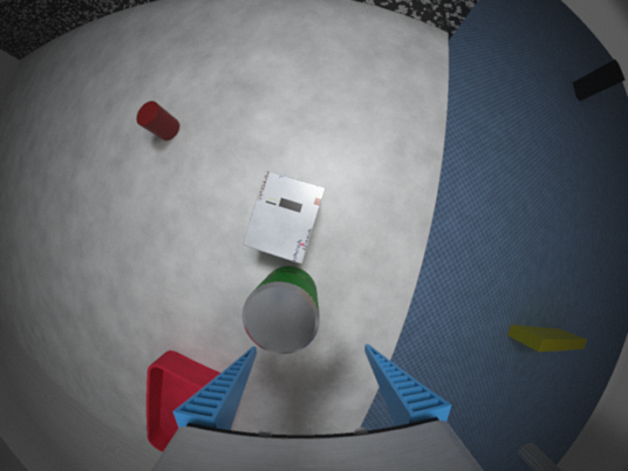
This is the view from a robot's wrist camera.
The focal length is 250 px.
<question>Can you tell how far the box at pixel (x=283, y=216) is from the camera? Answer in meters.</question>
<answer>0.232 m or so.</answer>
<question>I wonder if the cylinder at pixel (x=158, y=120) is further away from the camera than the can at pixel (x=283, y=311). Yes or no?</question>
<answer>yes</answer>
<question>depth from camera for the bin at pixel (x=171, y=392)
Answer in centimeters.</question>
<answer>32.4 cm, roughly.</answer>
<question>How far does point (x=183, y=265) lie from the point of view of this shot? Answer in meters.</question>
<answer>Maybe 0.323 m.</answer>
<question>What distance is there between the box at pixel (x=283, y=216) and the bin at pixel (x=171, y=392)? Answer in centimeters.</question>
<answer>Close to 38.5 cm.</answer>
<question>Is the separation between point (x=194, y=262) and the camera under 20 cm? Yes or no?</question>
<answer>no</answer>
